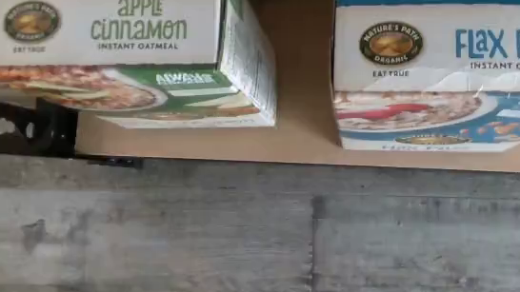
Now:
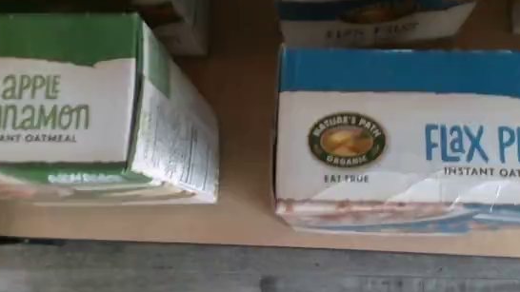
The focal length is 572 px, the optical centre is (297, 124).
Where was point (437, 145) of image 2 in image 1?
[465, 45]
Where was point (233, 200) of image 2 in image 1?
[288, 125]
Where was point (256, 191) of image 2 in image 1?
[309, 116]
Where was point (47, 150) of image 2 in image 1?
[155, 55]
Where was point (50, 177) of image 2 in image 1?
[157, 77]
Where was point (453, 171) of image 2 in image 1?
[478, 66]
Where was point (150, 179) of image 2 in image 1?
[231, 84]
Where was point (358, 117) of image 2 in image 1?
[400, 25]
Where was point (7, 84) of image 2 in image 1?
[121, 4]
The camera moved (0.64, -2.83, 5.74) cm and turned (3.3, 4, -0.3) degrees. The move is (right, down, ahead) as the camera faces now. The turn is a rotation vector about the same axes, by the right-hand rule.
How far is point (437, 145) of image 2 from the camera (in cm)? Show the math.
Match in image 1: (465, 45)
Lens distortion: small
With the camera's turn undone = (465, 45) rotated by (-3.3, -4, 0.3) degrees = (422, 80)
Shift in y = 80 - 145 = -65 px
Pixels from centre = 80 - 124 = -44 px
Depth = (focal length * move down - pixels from centre * move ahead) / shift = (572 * (-2.83) - (-44) * 5.74) / (-65) = (-1618.76 - (-252.56)) / (-65) = -1366.2 / (-65) = 21.0 cm
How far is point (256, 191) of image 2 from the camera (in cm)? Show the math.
Match in image 1: (309, 116)
Lens distortion: small
With the camera's turn undone = (309, 116) rotated by (-3.3, -4, 0.3) degrees = (269, 149)
Shift in y = 149 - 191 = -42 px
Pixels from centre = 149 - 124 = 25 px
Depth = (focal length * move down - pixels from centre * move ahead) / shift = (572 * (-2.83) - 25 * 5.74) / (-42) = (-1618.76 - 143.5) / (-42) = -1762.26 / (-42) = 42.0 cm
